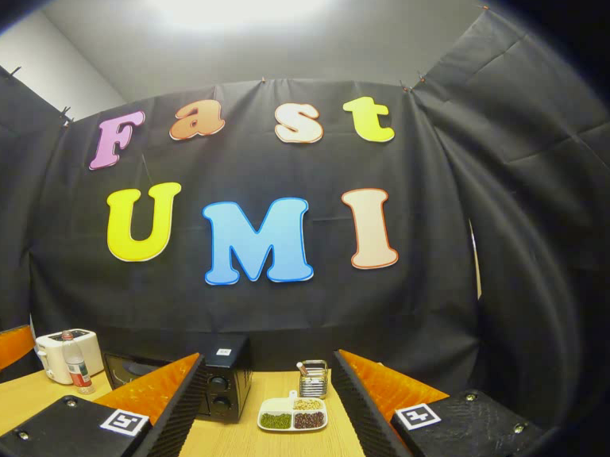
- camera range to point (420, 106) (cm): 98.2
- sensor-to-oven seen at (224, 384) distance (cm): 38.7
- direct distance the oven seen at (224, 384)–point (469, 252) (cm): 89.8
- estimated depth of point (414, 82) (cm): 104.8
